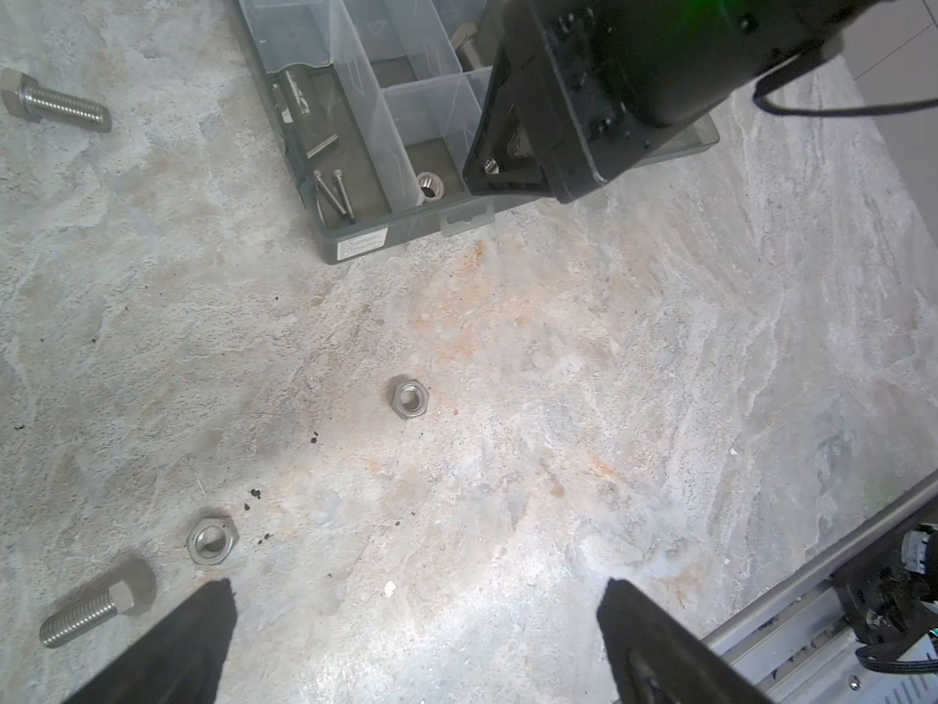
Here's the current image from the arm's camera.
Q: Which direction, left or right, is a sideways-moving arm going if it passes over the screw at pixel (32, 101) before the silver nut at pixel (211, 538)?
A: right
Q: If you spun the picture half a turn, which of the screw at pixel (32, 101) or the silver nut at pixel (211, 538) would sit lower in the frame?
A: the screw
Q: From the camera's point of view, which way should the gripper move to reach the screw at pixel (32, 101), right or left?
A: left
